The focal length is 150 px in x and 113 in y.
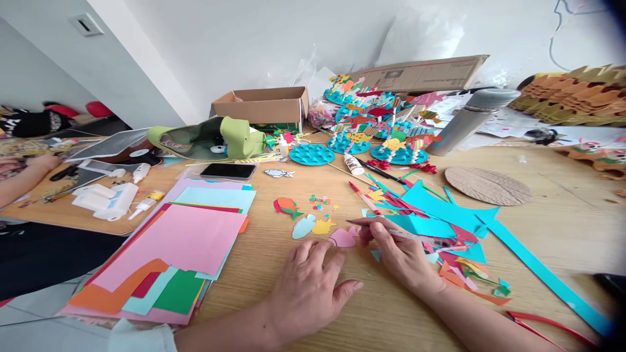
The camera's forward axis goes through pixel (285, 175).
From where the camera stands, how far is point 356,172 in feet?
1.369

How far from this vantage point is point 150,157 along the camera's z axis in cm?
57.7

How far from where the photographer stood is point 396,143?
417 millimetres

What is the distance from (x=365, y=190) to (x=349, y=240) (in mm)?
161

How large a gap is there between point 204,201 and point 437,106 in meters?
1.015

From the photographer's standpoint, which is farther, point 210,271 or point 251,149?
point 251,149

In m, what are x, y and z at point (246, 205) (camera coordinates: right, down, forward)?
(-0.094, 0.097, 0.368)

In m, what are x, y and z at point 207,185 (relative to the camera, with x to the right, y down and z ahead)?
(-0.227, 0.038, 0.441)

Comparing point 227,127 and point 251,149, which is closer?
point 227,127

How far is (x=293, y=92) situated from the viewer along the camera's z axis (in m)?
0.641

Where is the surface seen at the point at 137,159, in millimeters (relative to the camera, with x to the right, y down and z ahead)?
(-558, -79, 575)

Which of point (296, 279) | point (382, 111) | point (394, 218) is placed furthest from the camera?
point (382, 111)

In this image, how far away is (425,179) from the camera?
0.393 meters

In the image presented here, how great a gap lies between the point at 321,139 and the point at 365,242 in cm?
48.2

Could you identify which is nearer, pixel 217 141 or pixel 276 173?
pixel 276 173

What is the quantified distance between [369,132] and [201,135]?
546 mm

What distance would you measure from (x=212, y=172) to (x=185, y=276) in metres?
0.347

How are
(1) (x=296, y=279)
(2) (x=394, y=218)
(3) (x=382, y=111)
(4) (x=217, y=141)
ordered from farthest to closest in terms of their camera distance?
(4) (x=217, y=141)
(3) (x=382, y=111)
(2) (x=394, y=218)
(1) (x=296, y=279)

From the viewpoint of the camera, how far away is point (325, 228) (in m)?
0.313

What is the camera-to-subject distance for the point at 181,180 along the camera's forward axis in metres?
0.473

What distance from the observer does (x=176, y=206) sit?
0.387m

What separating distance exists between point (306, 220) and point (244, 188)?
0.643 ft

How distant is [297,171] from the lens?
1.504 feet
